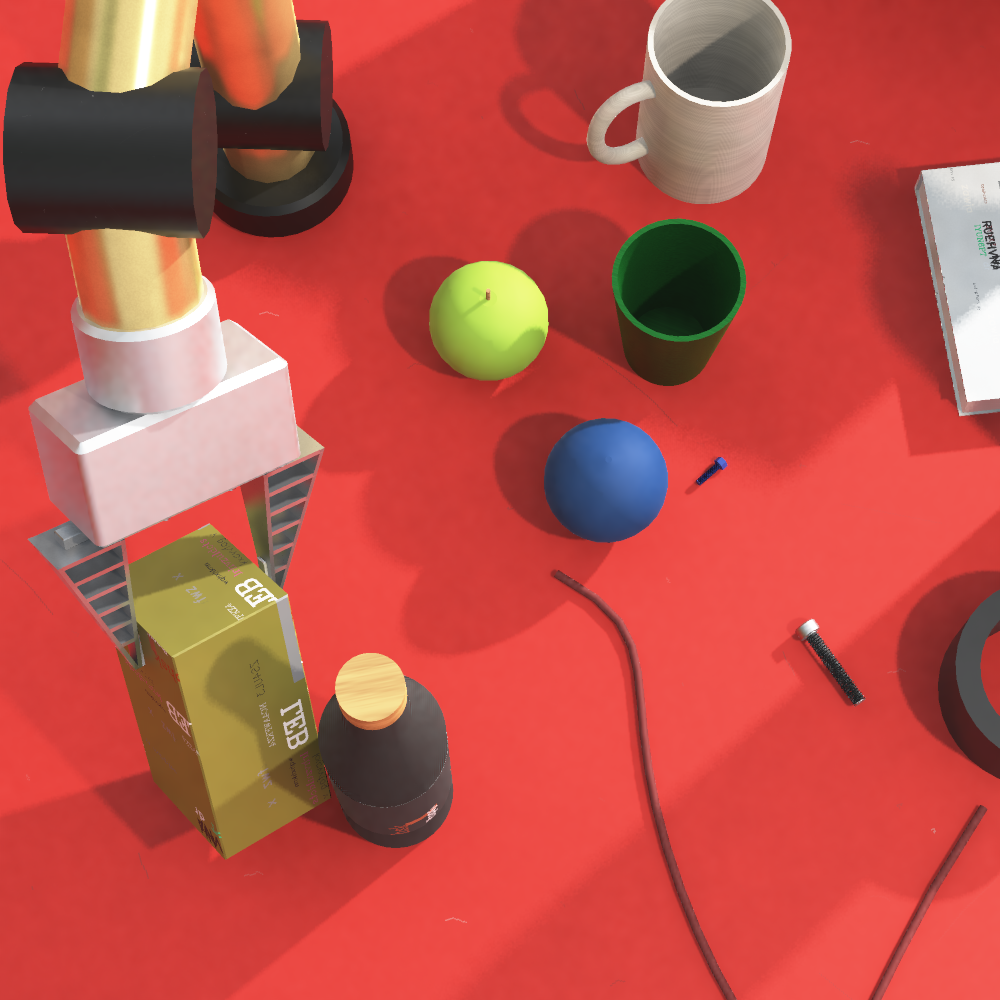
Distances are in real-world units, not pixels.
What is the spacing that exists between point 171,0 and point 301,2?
44.4 cm

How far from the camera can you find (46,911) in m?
1.120

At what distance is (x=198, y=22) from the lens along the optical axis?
3.483 ft

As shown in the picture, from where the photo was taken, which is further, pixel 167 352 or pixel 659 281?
pixel 659 281

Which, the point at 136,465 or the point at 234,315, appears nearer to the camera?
the point at 136,465

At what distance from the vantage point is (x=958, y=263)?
47.67 inches

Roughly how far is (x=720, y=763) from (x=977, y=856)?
14.1cm

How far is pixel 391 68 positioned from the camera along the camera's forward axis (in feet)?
4.190

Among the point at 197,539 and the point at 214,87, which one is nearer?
the point at 197,539

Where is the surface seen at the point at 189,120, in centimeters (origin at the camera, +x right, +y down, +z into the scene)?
(-12.2, -15.0, 85.3)

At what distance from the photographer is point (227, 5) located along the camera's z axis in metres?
1.033

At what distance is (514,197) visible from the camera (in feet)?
4.100

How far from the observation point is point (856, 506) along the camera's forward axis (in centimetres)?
118.9

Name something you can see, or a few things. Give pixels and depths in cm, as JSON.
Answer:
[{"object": "bolt", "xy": [829, 660], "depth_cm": 115.1}]

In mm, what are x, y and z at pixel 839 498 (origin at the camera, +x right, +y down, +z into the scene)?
(187, -1, 1190)

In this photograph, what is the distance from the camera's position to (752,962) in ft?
3.642

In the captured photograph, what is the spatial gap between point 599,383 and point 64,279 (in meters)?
0.311

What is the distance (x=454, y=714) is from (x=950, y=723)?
0.860 ft
